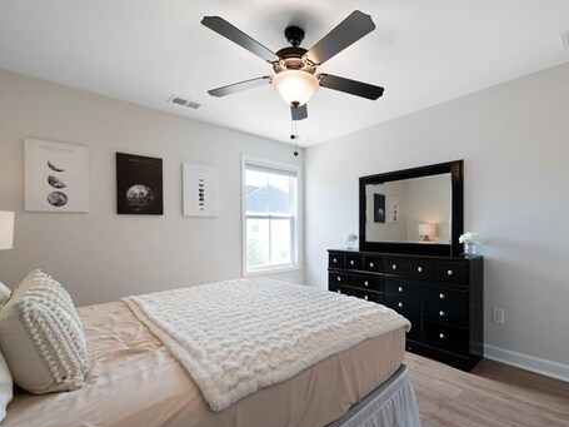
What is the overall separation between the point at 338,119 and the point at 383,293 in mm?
2083

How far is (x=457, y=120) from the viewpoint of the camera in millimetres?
2755

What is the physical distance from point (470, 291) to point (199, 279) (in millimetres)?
2898

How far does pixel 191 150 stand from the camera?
3549 millimetres

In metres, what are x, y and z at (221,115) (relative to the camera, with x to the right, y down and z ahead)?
(-0.67, -1.11, 3.44)

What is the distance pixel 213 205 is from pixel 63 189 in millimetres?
1376

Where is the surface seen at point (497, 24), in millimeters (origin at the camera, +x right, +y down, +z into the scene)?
(1381, -1213, 1729)

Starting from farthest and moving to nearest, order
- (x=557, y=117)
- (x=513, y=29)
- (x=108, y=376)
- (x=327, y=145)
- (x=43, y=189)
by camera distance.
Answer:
1. (x=327, y=145)
2. (x=43, y=189)
3. (x=557, y=117)
4. (x=513, y=29)
5. (x=108, y=376)

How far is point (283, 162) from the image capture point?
14.3 ft

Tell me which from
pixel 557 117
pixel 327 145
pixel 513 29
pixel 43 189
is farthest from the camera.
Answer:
pixel 327 145

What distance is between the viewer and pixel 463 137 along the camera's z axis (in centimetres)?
271

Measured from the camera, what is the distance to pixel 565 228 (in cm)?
204

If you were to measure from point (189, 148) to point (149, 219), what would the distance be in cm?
93

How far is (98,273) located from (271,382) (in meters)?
2.58

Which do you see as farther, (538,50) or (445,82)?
(445,82)

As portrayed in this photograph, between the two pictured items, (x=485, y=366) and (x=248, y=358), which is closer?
(x=248, y=358)

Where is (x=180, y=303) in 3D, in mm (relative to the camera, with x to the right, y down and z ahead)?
(-647, 590, 1921)

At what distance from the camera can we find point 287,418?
3.35 ft

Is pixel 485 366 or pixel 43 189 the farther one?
pixel 43 189

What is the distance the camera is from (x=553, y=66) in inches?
84.3

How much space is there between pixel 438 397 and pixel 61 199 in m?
3.52

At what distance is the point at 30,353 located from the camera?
0.97 m

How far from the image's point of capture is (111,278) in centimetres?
300
